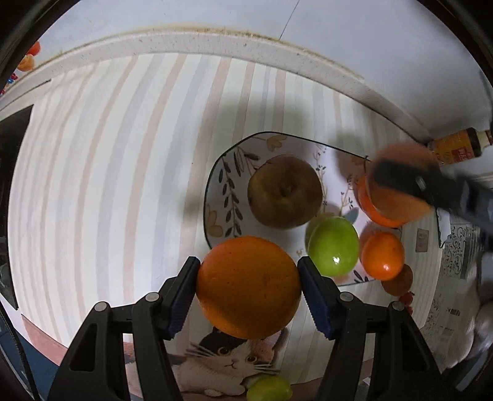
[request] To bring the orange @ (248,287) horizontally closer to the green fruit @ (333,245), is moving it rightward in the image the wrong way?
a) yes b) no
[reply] b
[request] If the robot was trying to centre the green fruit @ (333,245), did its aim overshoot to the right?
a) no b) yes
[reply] a
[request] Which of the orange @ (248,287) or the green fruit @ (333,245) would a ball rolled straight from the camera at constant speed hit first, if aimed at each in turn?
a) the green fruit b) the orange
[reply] b
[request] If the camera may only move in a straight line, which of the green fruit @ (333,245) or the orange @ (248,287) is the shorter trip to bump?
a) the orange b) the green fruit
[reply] a
